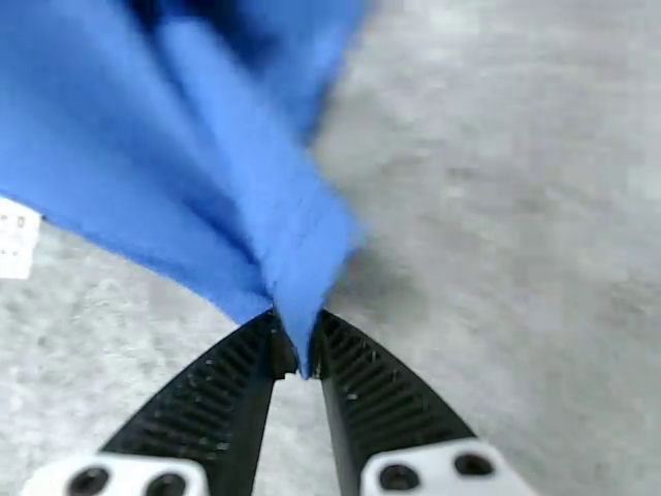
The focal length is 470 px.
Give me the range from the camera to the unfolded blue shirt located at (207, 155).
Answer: 15.5 cm
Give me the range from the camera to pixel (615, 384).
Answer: 16.2 cm
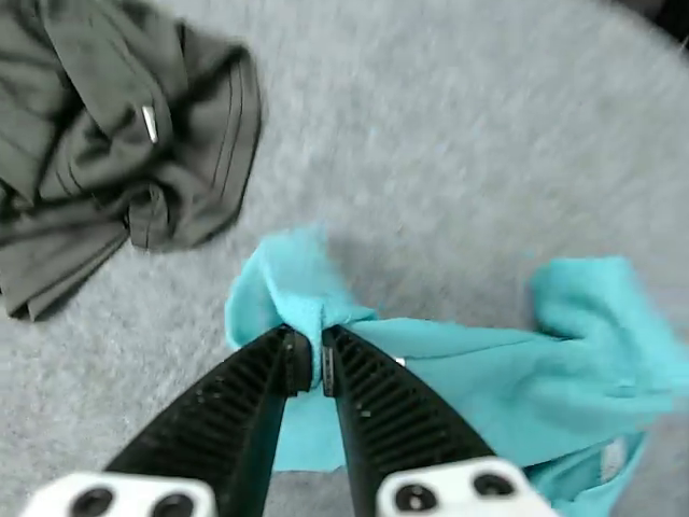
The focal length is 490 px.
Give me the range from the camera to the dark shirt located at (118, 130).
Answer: 28.9 cm
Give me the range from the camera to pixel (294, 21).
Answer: 33.5 cm
